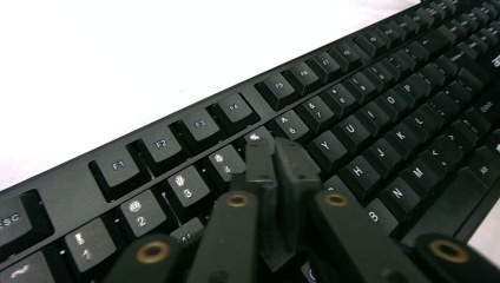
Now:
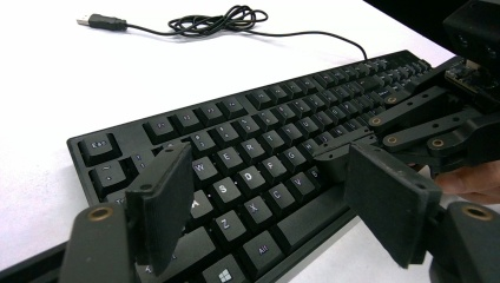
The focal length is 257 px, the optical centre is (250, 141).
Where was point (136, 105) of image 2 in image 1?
[89, 112]
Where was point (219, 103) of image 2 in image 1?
[214, 106]
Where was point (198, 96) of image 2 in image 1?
[184, 85]
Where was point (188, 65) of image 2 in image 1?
[166, 32]
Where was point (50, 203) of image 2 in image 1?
out of view
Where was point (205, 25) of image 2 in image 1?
out of view
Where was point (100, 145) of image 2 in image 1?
[10, 224]
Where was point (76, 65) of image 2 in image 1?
out of view
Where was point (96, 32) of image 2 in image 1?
out of view
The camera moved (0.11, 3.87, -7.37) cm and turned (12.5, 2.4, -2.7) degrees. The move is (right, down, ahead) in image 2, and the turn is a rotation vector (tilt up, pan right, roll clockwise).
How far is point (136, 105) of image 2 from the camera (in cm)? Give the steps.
Match in image 1: (89, 112)
Lens distortion: small
With the camera's turn undone = (89, 112) rotated by (-12.5, -2.4, 2.7) degrees = (75, 160)
Parallax in x = 75 - 136 = -61 px
Pixels from centre = 75 - 250 = -175 px
Depth = (focal length * move right - pixels from centre * move ahead) / parallax = (257 * 0.11 - (-175) * (-7.37)) / (-61) = (28.27 - 1289.75) / (-61) = -1261.48 / (-61) = 20.7 cm
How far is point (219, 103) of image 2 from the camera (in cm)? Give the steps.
Match in image 1: (214, 106)
Lens distortion: small
With the camera's turn undone = (214, 106) rotated by (-12.5, -2.4, 2.7) degrees = (204, 160)
Parallax in y = 160 - 103 = 57 px
Pixels from centre = 160 - 141 = 19 px
Depth = (focal length * move down - pixels from centre * move ahead) / parallax = (257 * 3.87 - 19 * (-7.37)) / 57 = (994.59 - (-140.03)) / 57 = 1134.62 / 57 = 19.9 cm
